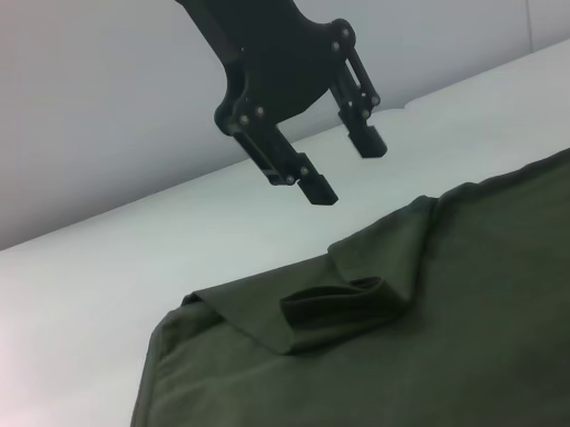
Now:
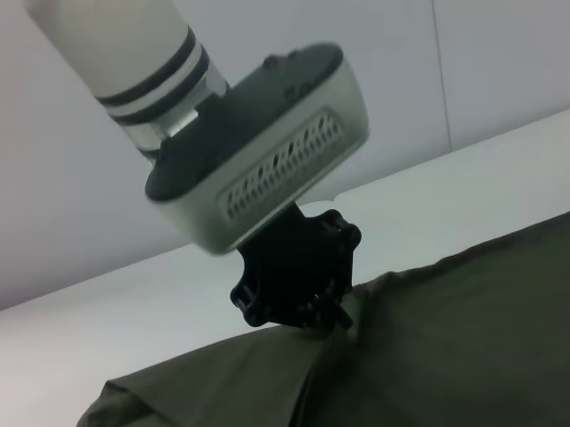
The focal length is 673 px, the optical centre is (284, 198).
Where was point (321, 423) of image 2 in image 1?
[400, 333]
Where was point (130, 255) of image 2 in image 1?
[195, 169]
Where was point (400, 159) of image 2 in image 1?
[475, 62]
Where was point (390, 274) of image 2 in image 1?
[466, 185]
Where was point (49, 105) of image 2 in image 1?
[106, 14]
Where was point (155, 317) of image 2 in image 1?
[223, 229]
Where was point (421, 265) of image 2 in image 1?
[503, 172]
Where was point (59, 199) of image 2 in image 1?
[122, 113]
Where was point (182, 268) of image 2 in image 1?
[247, 181]
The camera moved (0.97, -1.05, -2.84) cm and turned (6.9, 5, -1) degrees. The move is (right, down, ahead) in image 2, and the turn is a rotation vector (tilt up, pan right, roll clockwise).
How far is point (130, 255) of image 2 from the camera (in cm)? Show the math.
Match in image 1: (195, 169)
Lens distortion: small
Without the rotation = (195, 169) rotated by (-6.9, -5, 1) degrees = (134, 248)
Parallax in y = 248 - 255 = -7 px, too small to triangulate
Depth ≈ 86.3 cm
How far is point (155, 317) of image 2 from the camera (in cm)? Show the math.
Match in image 1: (223, 229)
Lens distortion: small
Without the rotation = (223, 229) rotated by (-6.9, -5, 1) degrees = (161, 310)
Parallax in y = 310 - 317 = -7 px, too small to triangulate
Depth ≈ 67.3 cm
